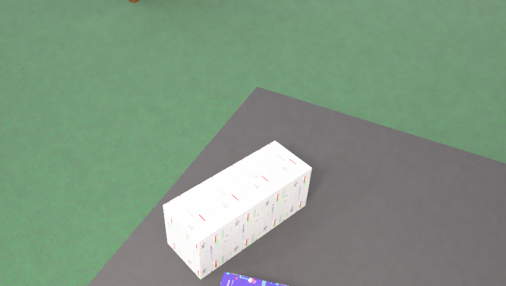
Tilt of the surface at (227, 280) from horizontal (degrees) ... 0
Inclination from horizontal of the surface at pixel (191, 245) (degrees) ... 90
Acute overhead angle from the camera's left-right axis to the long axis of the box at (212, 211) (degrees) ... 42
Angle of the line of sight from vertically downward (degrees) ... 49
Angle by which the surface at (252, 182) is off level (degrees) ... 0
